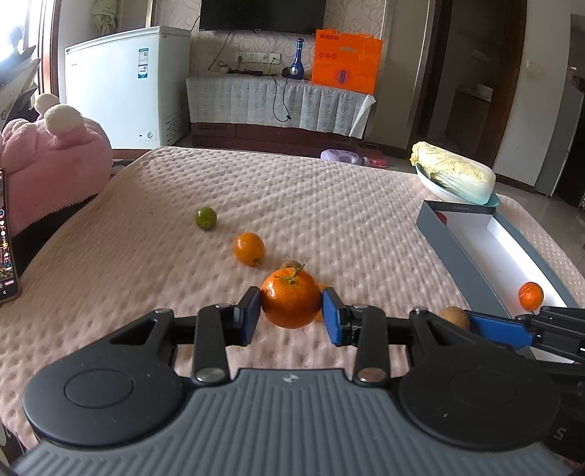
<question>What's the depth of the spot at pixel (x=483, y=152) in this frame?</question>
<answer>About 87.4 inches.</answer>
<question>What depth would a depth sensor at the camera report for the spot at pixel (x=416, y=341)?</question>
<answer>About 3.1 inches.</answer>
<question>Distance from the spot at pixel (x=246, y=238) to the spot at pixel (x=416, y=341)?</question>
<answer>About 8.6 inches.</answer>
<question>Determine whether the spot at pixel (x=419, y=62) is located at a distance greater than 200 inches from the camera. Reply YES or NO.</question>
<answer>NO.</answer>
